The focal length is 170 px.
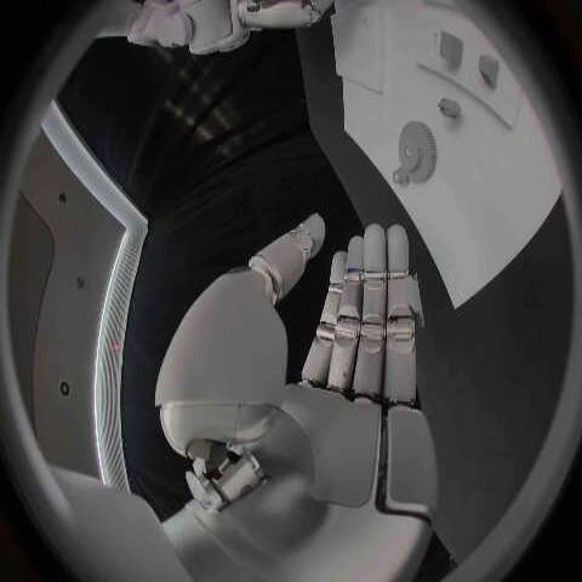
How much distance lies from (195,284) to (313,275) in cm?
66.0

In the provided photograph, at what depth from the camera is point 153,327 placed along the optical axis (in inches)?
32.86

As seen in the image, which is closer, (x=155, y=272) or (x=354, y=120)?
(x=354, y=120)

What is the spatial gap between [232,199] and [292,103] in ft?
2.22

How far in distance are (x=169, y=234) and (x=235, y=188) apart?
61.6cm

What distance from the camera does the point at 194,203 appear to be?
1.09 meters

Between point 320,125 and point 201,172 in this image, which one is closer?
point 320,125

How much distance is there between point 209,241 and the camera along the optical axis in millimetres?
923

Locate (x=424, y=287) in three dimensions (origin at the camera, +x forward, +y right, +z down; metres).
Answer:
(0.220, 0.213, -0.003)

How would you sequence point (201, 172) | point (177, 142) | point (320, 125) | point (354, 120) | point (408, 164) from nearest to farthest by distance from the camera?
point (408, 164)
point (354, 120)
point (320, 125)
point (177, 142)
point (201, 172)

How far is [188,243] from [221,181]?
46.2cm

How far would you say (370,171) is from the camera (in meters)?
0.28

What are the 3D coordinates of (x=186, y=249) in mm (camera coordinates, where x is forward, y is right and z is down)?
(956, -716, -220)

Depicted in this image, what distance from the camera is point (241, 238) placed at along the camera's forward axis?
0.88 m

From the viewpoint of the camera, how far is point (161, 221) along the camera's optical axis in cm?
114.8

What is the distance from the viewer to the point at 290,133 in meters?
1.05

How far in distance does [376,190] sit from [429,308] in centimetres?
20.8

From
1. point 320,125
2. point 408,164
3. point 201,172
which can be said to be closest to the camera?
point 408,164

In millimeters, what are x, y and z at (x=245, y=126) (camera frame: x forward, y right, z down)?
(940, -345, -940)

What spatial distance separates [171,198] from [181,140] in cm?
47.6

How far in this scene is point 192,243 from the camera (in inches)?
37.76

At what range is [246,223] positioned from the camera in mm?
903

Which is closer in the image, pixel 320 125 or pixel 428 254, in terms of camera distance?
pixel 428 254
